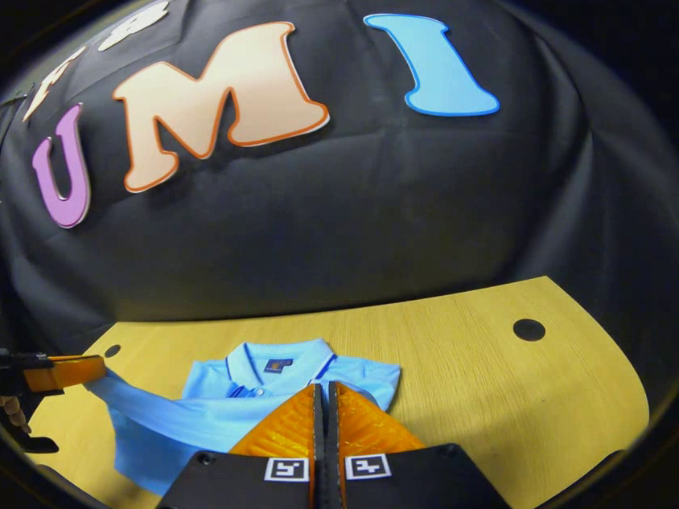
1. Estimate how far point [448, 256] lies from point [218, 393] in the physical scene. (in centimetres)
43.1 centimetres
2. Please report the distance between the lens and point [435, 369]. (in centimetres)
28.0 centimetres
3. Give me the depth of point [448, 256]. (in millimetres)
415 millimetres
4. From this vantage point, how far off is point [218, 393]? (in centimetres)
26.8 centimetres
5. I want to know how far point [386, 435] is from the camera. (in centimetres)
7.6 centimetres
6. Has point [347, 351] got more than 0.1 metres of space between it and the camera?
yes
